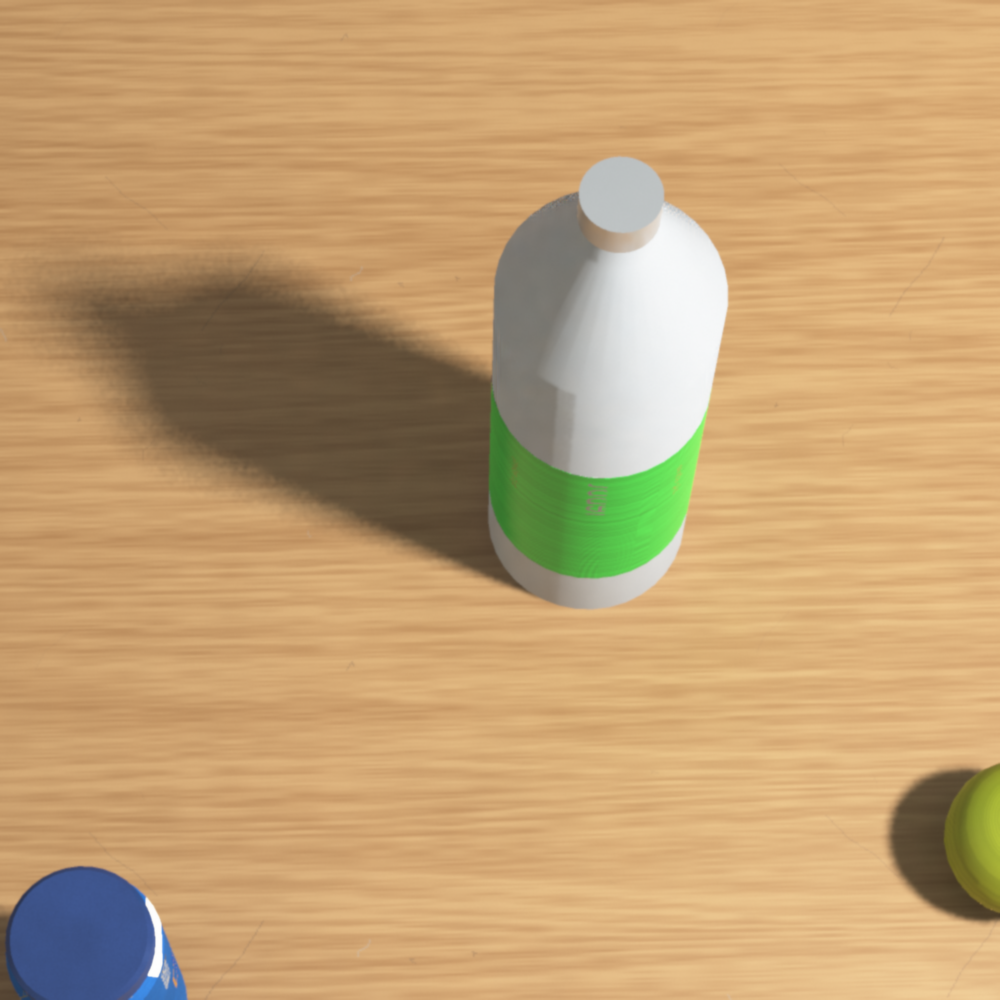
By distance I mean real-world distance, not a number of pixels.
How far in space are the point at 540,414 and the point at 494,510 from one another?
158 millimetres

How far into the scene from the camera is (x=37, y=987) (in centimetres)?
110.3

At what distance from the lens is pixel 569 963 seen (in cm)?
123.9

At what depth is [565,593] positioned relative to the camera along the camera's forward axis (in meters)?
1.282

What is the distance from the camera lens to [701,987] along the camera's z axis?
1.236 meters

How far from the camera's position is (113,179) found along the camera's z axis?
137.4cm

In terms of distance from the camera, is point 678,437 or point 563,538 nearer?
point 678,437

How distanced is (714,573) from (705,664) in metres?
0.043

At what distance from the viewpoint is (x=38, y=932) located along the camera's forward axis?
3.643 ft

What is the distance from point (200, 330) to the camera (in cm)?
134.6

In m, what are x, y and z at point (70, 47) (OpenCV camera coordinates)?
(-0.206, -0.217, 1.400)

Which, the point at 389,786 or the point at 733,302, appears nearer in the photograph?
the point at 389,786

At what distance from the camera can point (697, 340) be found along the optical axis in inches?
42.58

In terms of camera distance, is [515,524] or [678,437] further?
[515,524]

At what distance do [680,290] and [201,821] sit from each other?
34.9 centimetres

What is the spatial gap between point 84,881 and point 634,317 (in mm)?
302

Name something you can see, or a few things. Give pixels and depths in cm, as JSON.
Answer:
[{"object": "jar", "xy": [89, 941], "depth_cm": 110.9}]

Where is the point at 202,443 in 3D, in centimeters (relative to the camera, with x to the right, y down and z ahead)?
(-13.5, -2.6, 132.5)
